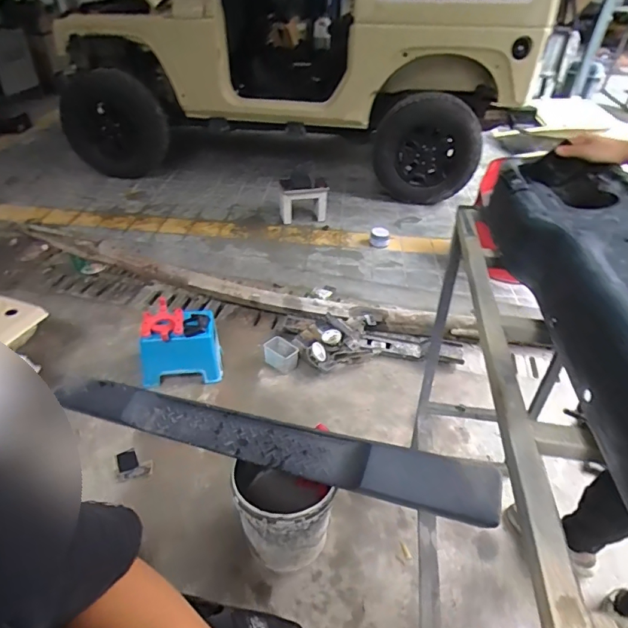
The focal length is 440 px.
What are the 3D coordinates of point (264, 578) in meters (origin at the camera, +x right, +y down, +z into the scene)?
(-0.154, 0.812, 1.340)

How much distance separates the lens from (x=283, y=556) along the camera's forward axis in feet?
4.218

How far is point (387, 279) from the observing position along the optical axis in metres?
2.441

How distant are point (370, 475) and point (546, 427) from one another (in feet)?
2.144

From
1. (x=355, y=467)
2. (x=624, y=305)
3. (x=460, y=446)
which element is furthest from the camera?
(x=460, y=446)

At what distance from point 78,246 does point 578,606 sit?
9.240 ft

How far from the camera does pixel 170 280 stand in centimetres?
242.0

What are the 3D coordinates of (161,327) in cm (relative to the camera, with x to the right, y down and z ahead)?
(-65.7, 5.8, 187.4)

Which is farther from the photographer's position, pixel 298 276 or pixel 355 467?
pixel 298 276

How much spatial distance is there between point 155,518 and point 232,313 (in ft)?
3.611

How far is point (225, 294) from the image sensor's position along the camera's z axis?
2.356 meters

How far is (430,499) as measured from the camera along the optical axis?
3.605 ft

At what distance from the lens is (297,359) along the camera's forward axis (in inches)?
80.28

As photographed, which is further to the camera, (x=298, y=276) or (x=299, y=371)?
(x=298, y=276)

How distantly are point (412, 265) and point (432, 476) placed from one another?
1625mm

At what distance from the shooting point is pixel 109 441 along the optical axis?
1742 millimetres

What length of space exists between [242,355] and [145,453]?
63.8 cm

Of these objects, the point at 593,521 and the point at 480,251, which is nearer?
the point at 480,251

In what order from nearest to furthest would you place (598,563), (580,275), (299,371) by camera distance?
(580,275) < (598,563) < (299,371)

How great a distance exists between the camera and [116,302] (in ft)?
7.980

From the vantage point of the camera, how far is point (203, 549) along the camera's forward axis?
148.2 cm

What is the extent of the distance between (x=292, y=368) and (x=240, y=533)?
0.766 metres

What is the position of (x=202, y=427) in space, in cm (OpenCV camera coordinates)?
(-33.6, 34.3, 131.1)
